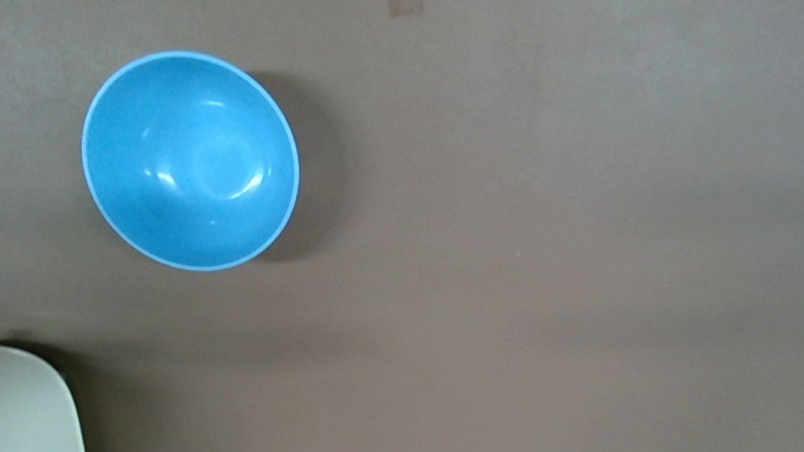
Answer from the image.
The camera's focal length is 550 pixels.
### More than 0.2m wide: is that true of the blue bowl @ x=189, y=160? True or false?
false

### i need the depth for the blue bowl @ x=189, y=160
38.9cm

